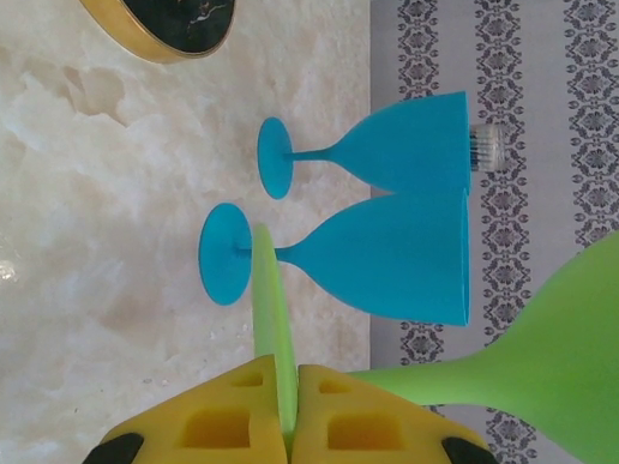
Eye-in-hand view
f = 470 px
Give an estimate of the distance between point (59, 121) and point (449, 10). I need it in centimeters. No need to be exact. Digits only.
80
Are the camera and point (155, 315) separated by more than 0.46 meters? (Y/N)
N.
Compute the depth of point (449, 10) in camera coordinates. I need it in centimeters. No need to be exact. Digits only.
83
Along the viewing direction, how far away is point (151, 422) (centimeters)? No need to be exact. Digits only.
7
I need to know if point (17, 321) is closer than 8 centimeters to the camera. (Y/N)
N.
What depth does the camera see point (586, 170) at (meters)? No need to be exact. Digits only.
0.74
